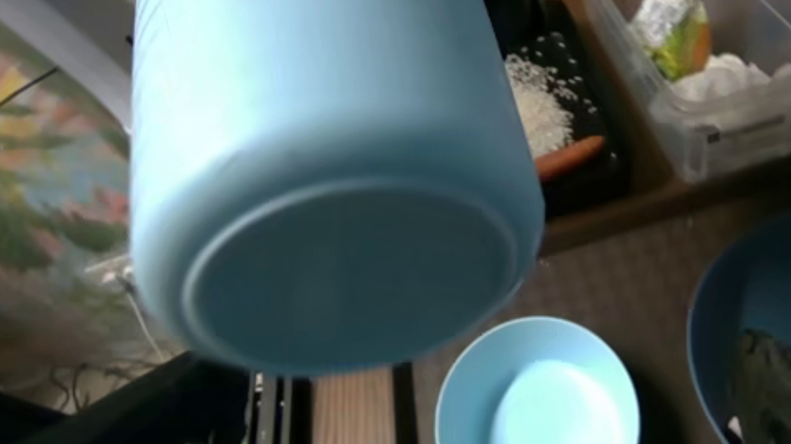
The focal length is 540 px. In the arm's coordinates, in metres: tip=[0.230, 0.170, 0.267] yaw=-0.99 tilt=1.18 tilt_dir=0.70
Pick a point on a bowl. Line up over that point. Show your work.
Bowl: at (535, 341)
Where the gripper would land: (475, 378)
Error right in the picture ≈ -0.034 m, ignoring height (the point only appears right of the landing spot because of the viewpoint)
Error up in the picture ≈ 0.123 m
Picture right, in the arm's axes = (cos(yaw), sin(yaw)) = (cos(-0.99), sin(-0.99)) = (0.549, -0.836)
Picture up, in the arm's axes = (-sin(yaw), cos(yaw)) = (0.836, 0.549)
Move = error right × picture right + error up × picture up = -0.034 × (0.549, -0.836) + 0.123 × (0.836, 0.549) = (0.084, 0.096) m
Goal = tip + move = (0.230, 0.170) + (0.084, 0.096) = (0.314, 0.266) m
Length of the move = √(0.084² + 0.096²) = 0.128 m
Lined up to begin with (within 0.02 m)? 0.128 ≥ 0.02, so no
